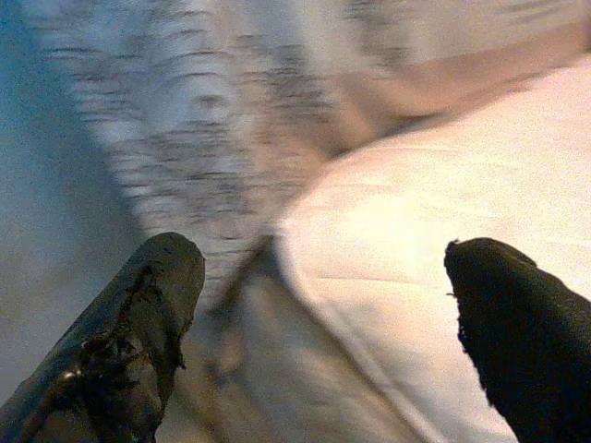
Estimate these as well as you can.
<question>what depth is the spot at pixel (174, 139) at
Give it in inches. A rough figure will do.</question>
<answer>9 in.</answer>
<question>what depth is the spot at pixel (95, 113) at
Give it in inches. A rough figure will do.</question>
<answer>9 in.</answer>
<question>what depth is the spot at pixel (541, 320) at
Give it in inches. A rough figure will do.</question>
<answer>3 in.</answer>
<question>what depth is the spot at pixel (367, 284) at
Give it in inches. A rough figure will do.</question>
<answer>11 in.</answer>
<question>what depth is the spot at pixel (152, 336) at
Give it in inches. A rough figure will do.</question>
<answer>3 in.</answer>
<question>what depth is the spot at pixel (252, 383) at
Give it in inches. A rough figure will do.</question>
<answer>17 in.</answer>
